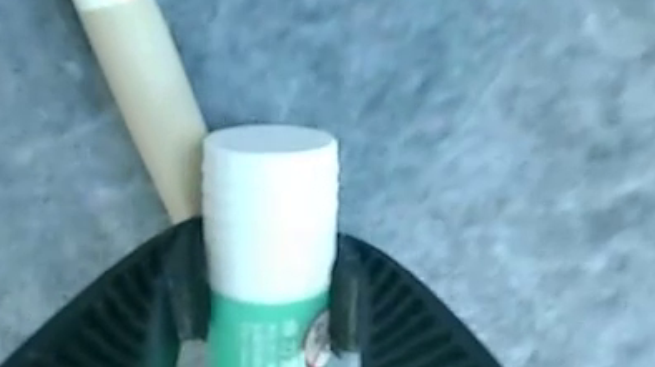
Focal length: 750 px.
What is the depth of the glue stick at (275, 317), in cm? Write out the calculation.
True size ≈ 1.9 cm
Edge pixels: (211, 317), (328, 317)
Size in the image = 328 - 211 = 117 px
Depth = focal length × true size / size in the image = 750 × 1.9 / 117 = 12.2 cm
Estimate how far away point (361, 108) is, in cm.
13.9
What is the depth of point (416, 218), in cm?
14.7
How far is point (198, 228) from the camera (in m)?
0.123
